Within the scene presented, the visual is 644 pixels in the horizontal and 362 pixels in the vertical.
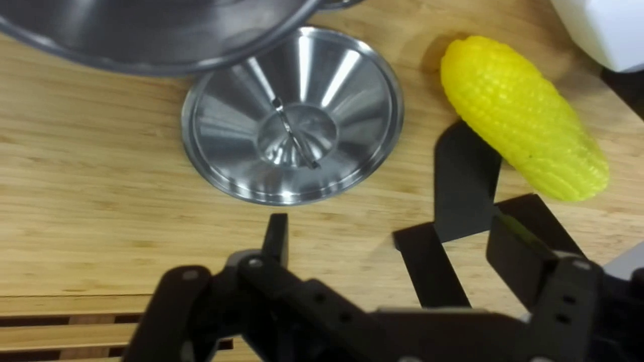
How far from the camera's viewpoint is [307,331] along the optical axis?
3.40 inches

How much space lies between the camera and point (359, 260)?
34.0cm

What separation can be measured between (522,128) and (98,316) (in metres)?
0.319

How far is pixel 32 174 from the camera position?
20.0cm

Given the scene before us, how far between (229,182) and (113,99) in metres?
0.076

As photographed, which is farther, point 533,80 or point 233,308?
point 533,80

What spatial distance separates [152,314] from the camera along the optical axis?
9.1 centimetres

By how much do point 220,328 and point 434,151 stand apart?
0.605 ft

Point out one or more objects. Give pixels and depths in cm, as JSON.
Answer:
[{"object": "lid", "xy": [297, 91], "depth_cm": 18.8}, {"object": "black stand", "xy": [463, 181], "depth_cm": 27.6}]

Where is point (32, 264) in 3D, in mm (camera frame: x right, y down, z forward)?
(-200, 57, 256)

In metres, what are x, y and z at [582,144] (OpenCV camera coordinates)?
(0.148, -0.022, 0.210)

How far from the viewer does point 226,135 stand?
0.199m

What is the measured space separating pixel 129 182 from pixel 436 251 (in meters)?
0.228

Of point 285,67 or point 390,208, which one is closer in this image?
point 285,67

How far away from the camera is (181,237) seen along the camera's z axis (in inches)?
10.43

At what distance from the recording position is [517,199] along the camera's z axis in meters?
0.305

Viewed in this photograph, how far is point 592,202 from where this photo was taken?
34.8 centimetres

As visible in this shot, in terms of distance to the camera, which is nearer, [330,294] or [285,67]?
[330,294]
